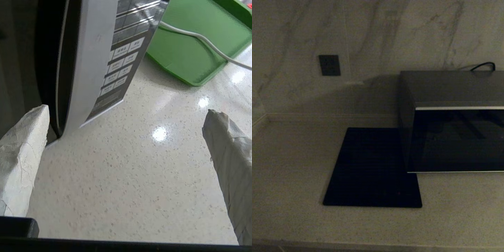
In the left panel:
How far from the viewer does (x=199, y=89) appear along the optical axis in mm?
442

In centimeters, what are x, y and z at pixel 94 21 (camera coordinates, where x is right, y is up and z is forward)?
(-2.0, 6.3, 13.4)

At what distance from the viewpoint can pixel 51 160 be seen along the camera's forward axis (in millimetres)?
284

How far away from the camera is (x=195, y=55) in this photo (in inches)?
19.14

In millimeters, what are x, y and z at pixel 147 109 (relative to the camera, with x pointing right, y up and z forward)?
(33, 28, 374)

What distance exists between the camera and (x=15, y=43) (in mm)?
144

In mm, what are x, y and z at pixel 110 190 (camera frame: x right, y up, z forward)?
(-21, -84, 290)

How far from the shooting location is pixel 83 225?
0.849ft

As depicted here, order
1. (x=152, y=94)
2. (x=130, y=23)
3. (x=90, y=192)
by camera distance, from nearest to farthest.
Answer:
(x=130, y=23) < (x=90, y=192) < (x=152, y=94)

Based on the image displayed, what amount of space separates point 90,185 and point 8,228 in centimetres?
23.3

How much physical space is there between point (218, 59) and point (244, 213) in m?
0.481

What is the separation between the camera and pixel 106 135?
1.071 ft

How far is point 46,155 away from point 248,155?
0.811 ft

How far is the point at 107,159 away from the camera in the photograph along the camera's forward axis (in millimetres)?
310

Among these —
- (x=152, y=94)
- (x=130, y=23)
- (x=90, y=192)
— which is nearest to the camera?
(x=130, y=23)

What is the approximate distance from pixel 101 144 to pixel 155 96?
139 millimetres

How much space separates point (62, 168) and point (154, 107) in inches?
7.21

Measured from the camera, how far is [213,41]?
535 mm

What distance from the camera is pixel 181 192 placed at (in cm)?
32.4

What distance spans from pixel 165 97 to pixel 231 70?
0.200 meters

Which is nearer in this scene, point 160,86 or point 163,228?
point 163,228

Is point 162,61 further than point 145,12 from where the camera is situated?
Yes

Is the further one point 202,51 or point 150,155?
point 202,51
